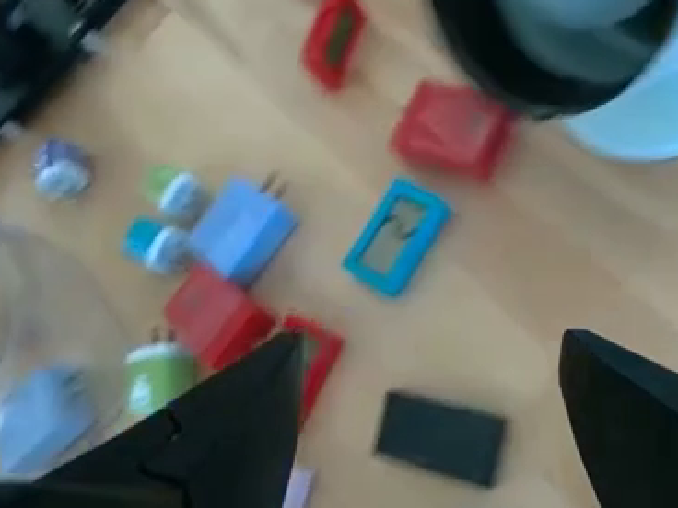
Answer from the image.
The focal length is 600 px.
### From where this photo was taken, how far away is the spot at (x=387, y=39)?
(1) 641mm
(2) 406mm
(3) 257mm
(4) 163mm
2

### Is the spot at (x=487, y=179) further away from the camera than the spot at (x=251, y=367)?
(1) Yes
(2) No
1

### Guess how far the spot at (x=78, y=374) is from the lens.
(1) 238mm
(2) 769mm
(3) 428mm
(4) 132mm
3

